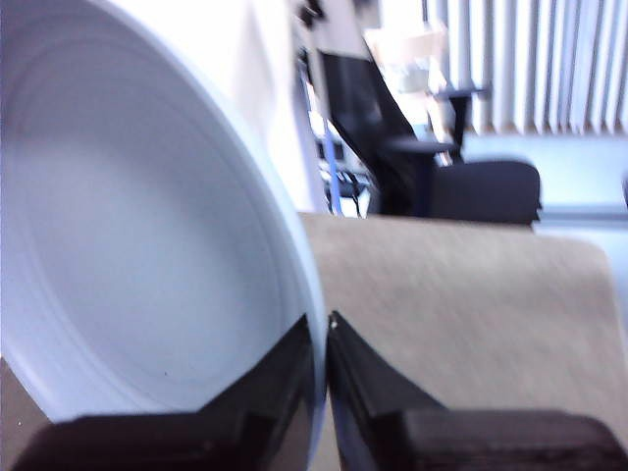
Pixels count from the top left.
Would you say the black office chair near (461, 182) sits under 3000 millimeters away from the camera? Answer yes or no.
yes

Would you say the surface at (303, 435) sits under 60 millimeters away from the camera? Answer yes or no.
no

Would you say the blue plate near (138, 245) sits under 220 millimeters away from the camera? Answer yes or no.
yes

Would you say the surface at (314, 158) sits under 3000 millimeters away from the camera? Answer yes or no.
yes

Would you say the surface at (295, 390) sits under 40 millimeters away from the camera? Answer yes or no.
no

